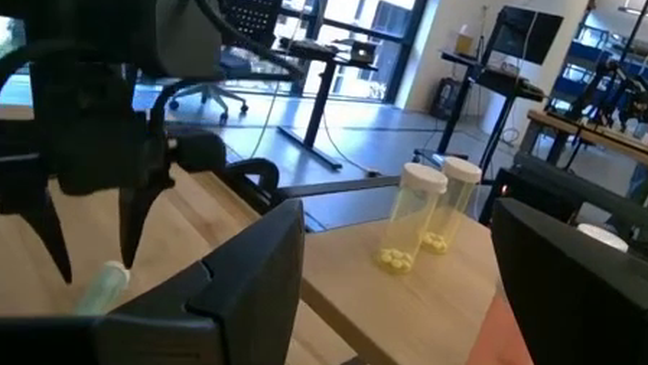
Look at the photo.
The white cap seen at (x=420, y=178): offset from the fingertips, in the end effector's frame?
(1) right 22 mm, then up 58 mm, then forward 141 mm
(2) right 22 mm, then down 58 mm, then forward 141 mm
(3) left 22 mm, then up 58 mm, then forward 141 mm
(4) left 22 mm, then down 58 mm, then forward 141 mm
2
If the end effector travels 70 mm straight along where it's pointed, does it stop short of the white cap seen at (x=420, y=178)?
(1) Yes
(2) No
1
